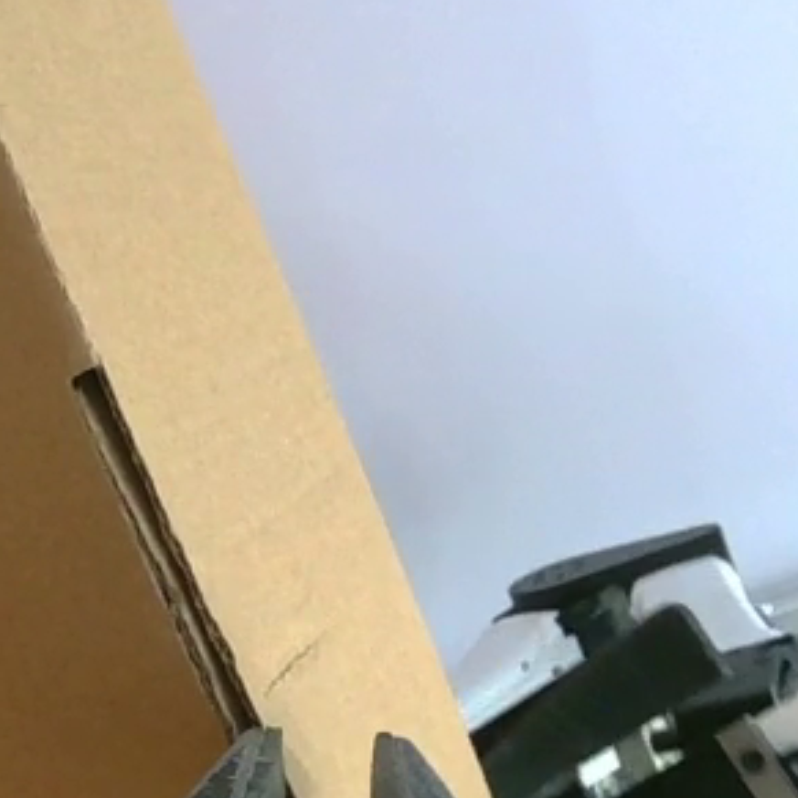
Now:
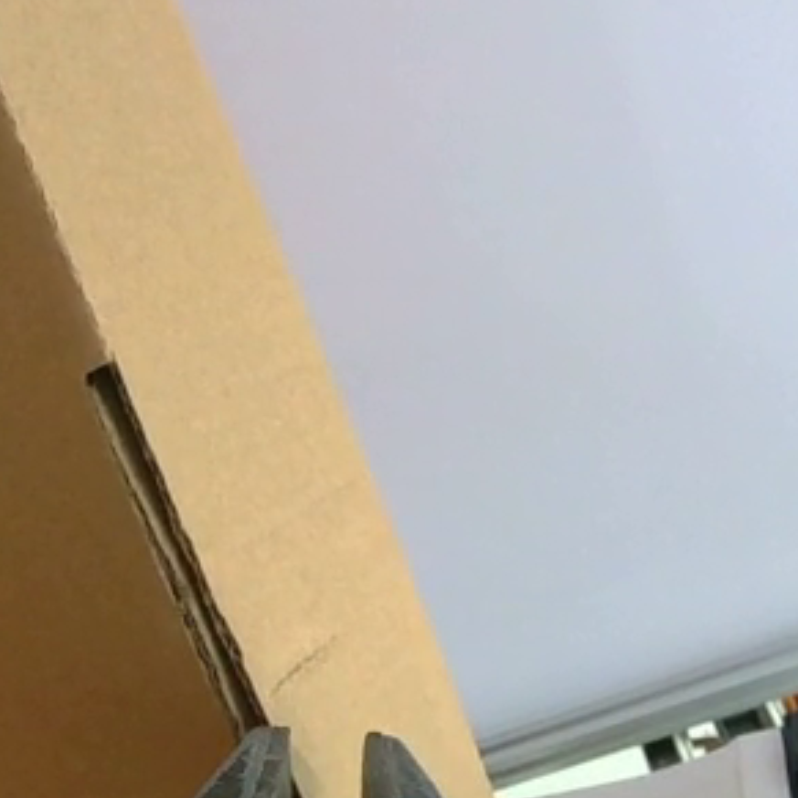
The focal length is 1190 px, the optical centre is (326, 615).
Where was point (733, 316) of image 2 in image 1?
[692, 284]
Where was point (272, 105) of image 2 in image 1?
[237, 74]
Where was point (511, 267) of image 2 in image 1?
[475, 236]
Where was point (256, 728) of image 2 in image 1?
moved
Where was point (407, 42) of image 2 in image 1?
[372, 11]
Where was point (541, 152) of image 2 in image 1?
[505, 121]
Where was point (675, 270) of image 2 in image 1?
[636, 238]
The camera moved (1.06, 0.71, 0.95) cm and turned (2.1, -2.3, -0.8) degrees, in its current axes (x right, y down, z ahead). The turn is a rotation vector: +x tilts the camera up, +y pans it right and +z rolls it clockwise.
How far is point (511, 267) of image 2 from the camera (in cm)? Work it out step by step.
Match in image 1: (475, 236)
Lens distortion: small
With the camera's turn undone = (475, 236) rotated by (-2.1, 2.3, 0.8) degrees = (527, 284)
Parallax in y = 284 − 267 = 17 px
Pixels from centre = 284 − 615 = -331 px
Depth = (focal length × move down − pixels from centre × move ahead) ÷ parallax = (1190 × 0.71 − (-331) × 0.95) ÷ 17 = (844.9 − (-314.45)) ÷ 17 = 1159.35 ÷ 17 = 68.2 cm
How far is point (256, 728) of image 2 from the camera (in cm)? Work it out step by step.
Match in image 1: it moved, so can't triangulate
Depth ≈ 14.3 cm
